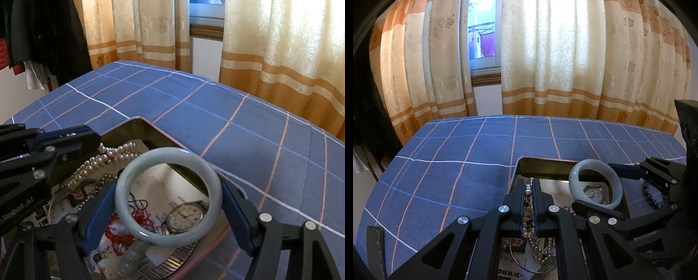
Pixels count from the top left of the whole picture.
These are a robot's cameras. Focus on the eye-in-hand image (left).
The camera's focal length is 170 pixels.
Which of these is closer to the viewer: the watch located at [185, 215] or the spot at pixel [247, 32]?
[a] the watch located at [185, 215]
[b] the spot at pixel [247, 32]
a
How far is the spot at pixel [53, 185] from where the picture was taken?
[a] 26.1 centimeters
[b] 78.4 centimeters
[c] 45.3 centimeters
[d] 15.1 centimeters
d
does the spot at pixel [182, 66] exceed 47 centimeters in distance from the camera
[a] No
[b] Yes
b
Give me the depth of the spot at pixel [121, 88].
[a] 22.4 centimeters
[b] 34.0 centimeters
b
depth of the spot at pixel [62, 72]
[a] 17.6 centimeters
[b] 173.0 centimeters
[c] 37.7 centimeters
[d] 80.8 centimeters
d
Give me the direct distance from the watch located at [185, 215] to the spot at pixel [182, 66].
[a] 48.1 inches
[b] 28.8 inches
b
